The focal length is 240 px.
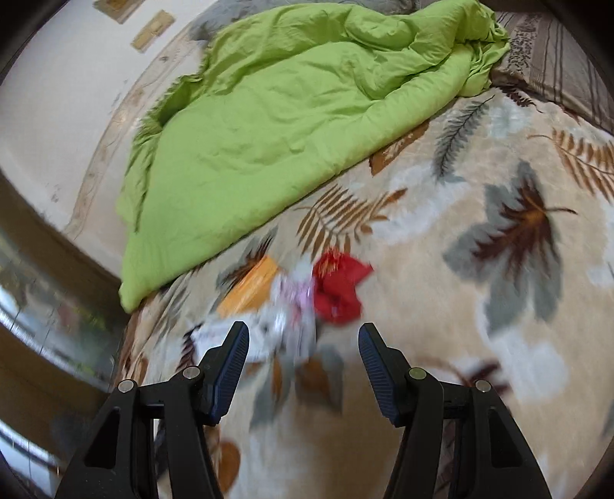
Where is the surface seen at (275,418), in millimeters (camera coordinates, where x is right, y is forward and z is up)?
(-27, 190, -146)

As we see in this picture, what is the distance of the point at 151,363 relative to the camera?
412 millimetres

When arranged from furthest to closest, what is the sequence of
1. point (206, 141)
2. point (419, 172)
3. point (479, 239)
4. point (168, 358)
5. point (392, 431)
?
point (206, 141) > point (168, 358) > point (419, 172) > point (479, 239) > point (392, 431)

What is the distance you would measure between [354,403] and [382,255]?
14.1 centimetres

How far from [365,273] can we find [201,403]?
185 millimetres

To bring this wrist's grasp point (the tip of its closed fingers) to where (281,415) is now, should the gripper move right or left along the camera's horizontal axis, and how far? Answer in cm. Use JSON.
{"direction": "left", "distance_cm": 2.2}

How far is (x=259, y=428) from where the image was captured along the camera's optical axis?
191 mm

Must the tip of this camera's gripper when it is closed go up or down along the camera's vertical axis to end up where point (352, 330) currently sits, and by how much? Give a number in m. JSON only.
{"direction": "down", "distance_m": 0.022}

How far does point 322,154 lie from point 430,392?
14.08 inches

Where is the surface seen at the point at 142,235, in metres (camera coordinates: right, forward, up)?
(-0.430, 0.521, 0.080)

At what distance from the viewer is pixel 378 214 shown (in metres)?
0.26

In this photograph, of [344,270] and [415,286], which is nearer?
[415,286]

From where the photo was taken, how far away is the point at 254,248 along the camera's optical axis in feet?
1.31

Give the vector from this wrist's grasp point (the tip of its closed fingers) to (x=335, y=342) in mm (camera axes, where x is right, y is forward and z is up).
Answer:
(28, 76, -34)

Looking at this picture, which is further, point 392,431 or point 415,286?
point 415,286

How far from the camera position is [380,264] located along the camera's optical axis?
0.721 feet

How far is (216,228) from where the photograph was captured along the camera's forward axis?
435 millimetres

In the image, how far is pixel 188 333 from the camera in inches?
14.33

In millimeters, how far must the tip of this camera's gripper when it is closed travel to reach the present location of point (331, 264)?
97

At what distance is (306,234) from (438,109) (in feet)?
1.03

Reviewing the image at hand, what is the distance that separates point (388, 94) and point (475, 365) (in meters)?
0.41

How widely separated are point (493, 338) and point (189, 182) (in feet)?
1.86

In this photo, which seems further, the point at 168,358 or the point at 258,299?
the point at 168,358

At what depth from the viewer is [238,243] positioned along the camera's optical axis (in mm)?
454

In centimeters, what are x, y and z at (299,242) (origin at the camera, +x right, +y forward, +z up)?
(-0.6, 32.8, 3.3)

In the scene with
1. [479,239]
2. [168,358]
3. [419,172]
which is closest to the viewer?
[479,239]

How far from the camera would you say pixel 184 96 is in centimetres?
52.5
